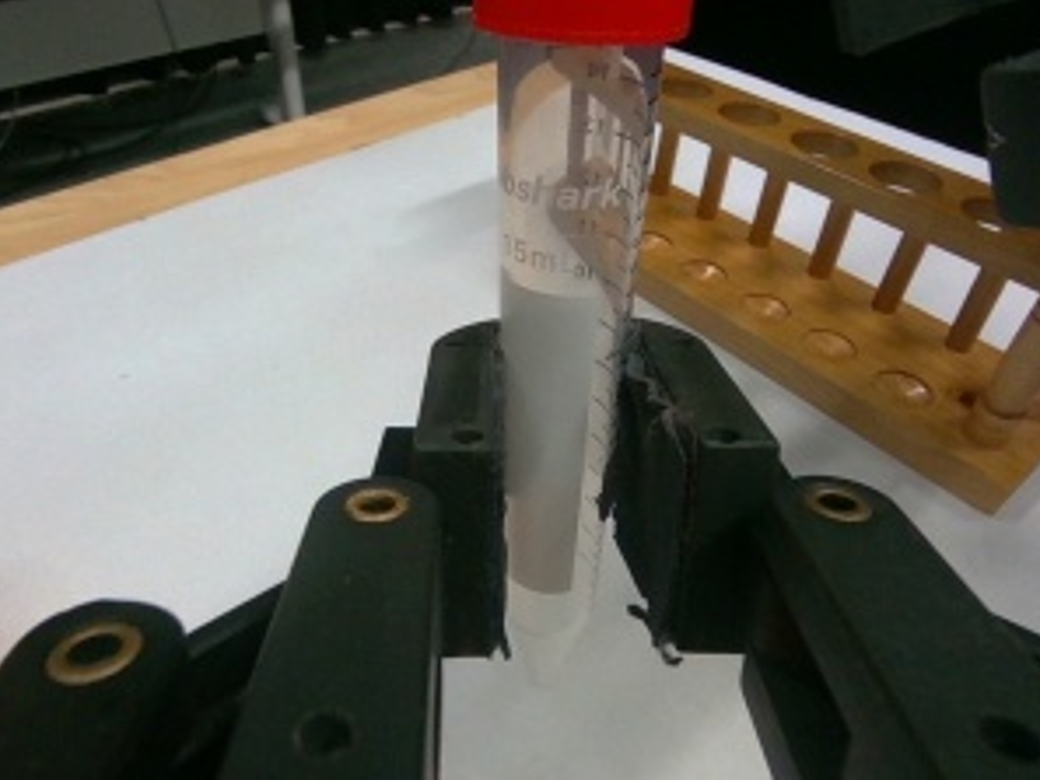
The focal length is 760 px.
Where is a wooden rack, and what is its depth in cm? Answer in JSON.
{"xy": [961, 403], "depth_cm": 26.8}
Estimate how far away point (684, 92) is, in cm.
29.6
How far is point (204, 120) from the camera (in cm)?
189.8
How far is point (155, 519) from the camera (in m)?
0.239
